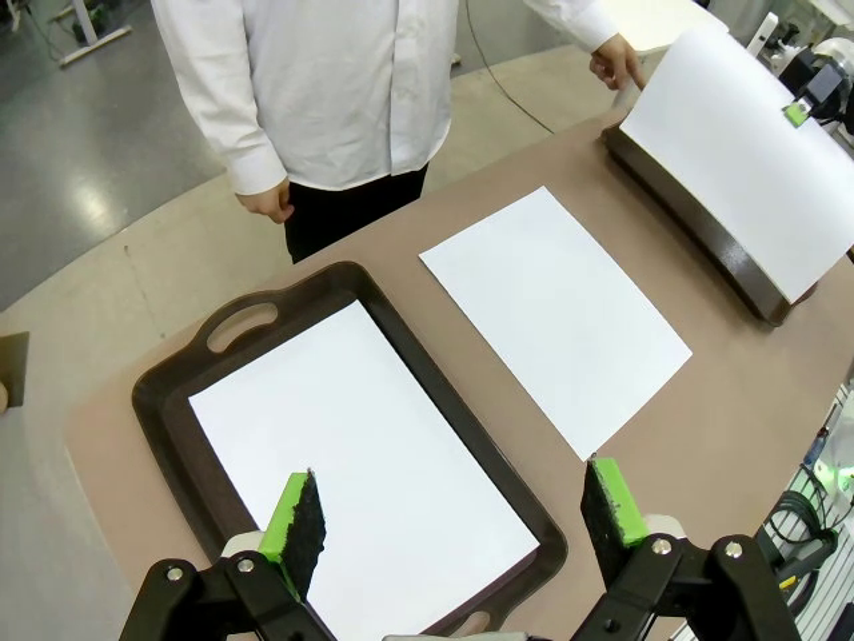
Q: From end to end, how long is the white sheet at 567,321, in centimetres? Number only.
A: 29.3
